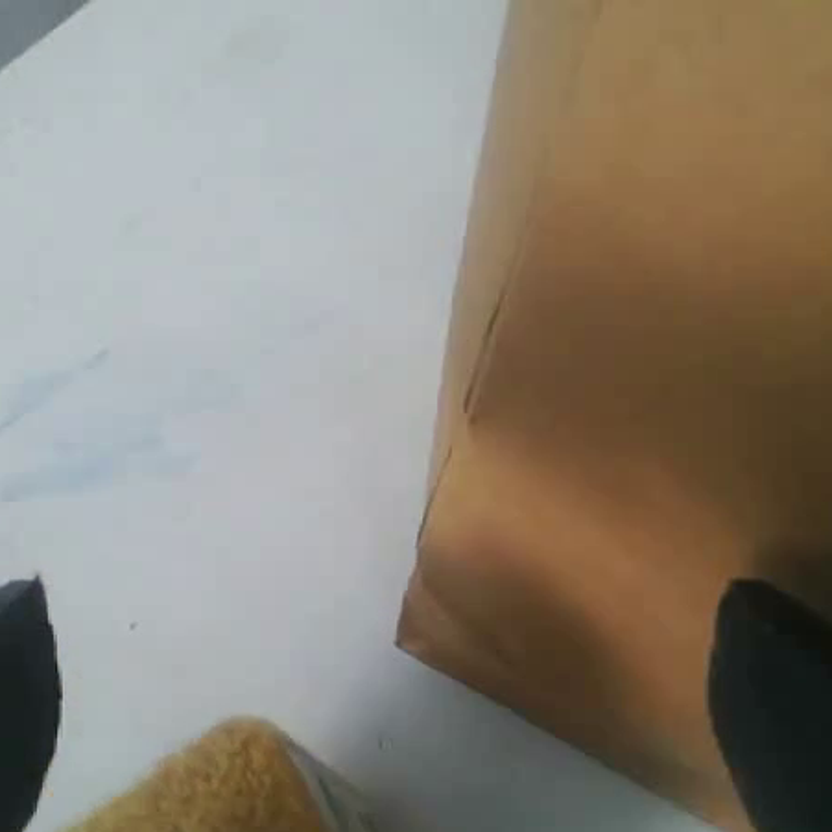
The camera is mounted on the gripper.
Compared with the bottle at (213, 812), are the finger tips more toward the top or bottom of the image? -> Top.
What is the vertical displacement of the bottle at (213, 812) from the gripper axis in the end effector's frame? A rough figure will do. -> 0.05m down.
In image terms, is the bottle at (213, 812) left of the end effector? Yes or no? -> Yes.
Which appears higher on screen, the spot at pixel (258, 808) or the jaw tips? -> The jaw tips.
